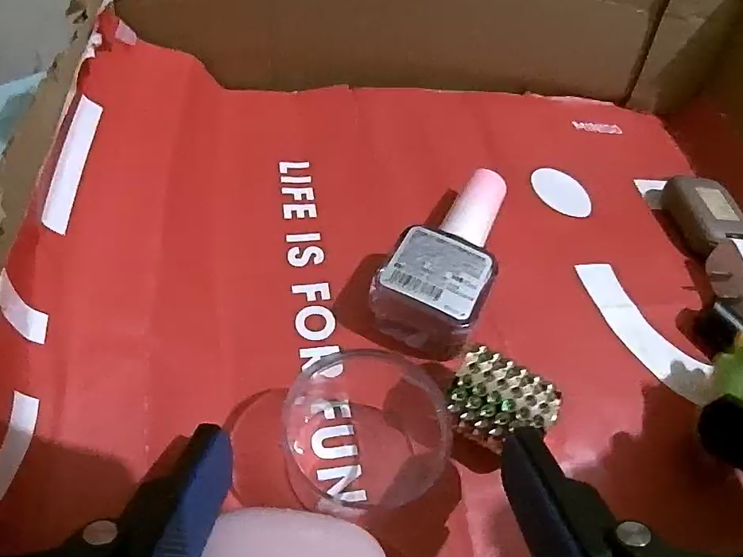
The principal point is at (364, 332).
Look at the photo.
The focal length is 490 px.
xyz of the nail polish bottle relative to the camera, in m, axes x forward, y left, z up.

(0.144, -0.019, 0.004)

